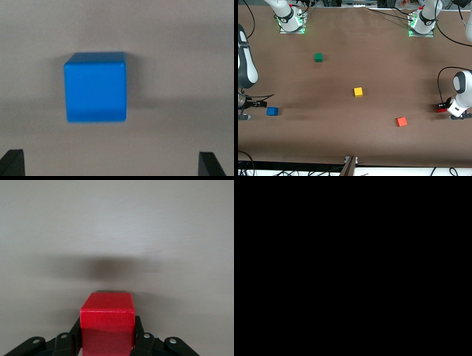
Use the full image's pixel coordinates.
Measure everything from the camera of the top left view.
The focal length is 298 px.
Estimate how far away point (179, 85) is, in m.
0.290
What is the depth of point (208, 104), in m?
0.295
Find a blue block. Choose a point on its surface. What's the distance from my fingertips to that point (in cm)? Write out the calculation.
Where the fingertips would meet: pixel (114, 159), depth ≈ 16.4 cm
Blue block: pixel (95, 88), depth ≈ 23.7 cm
Forward = object depth − fingertip depth = 23.7 − 16.4 = 7.3 cm
Right of the fingertips ≈ -2.0 cm
Down from the fingertips ≈ -3.0 cm
Distance = √(forward² + right² + down²) = √(7.3² + (-2.0)² + (-3.0)²) = 8.1 cm
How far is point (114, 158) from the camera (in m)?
0.302
